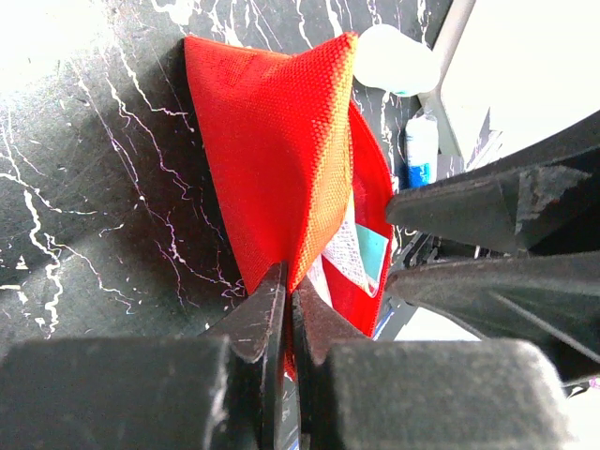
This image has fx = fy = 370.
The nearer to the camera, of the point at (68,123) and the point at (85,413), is the point at (85,413).
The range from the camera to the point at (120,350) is 3.3 centimetres.
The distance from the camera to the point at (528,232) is 16.6 centimetres.
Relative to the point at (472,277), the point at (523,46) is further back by 44.4 centimetres.
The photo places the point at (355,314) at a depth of 18.8 centimetres.
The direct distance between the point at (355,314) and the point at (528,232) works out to 8.9 centimetres.
